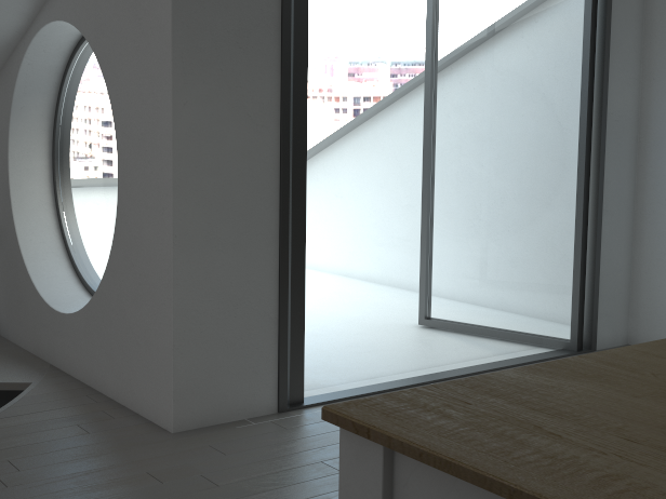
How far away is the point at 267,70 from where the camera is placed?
401 centimetres

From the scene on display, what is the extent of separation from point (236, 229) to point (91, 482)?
119 cm

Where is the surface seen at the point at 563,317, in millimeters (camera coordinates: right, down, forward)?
(6188, 1808, 26107)

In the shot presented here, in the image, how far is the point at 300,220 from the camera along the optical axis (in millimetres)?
4234

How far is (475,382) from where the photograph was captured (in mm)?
1777

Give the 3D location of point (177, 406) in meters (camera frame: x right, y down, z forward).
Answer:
(-0.64, 0.65, 3.93)

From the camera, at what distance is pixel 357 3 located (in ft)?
63.9

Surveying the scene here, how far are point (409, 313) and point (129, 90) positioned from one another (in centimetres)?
306

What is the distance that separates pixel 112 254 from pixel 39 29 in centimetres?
138

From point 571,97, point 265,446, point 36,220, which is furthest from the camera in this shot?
point 571,97

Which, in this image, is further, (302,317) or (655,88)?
(655,88)

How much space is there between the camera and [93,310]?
4.50 metres

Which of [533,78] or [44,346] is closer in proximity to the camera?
[44,346]

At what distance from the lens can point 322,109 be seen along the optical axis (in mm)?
19757

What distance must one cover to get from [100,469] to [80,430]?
0.48m

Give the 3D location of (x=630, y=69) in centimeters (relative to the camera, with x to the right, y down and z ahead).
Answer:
(168, -102, 549)

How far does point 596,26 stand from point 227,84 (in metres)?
2.41

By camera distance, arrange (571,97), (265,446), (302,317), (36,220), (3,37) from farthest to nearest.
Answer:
(571,97) → (36,220) → (3,37) → (302,317) → (265,446)

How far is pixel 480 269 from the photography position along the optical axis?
2656 centimetres

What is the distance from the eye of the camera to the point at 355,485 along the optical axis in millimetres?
1588

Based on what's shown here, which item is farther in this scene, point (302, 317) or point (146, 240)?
point (302, 317)

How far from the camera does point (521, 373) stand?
6.08ft

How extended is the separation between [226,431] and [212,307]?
517mm
